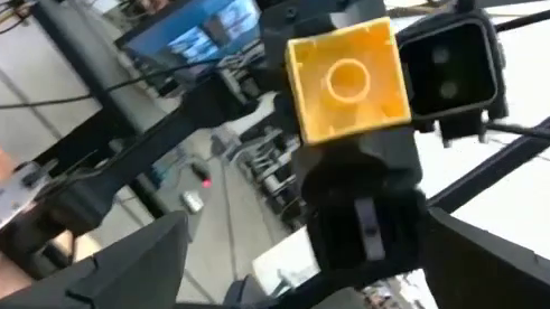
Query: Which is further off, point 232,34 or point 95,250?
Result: point 232,34
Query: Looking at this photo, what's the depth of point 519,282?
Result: about 0.066 m
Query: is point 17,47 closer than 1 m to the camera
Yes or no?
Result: no
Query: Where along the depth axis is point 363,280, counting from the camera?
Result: about 0.187 m
